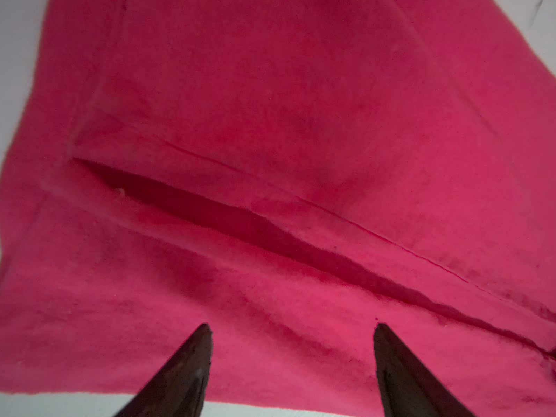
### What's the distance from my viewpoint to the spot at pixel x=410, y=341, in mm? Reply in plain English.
In this image, the depth of the spot at pixel x=410, y=341 is roughly 168 mm.

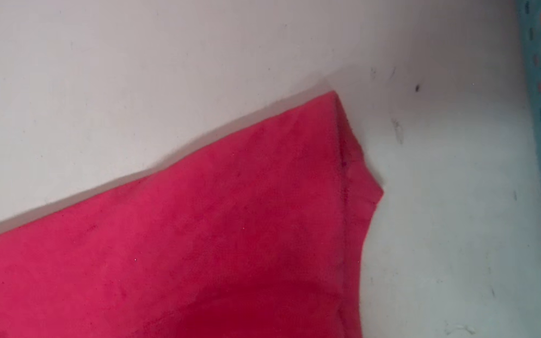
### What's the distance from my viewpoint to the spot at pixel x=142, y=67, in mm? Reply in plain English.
In this image, the depth of the spot at pixel x=142, y=67 is roughly 233 mm.

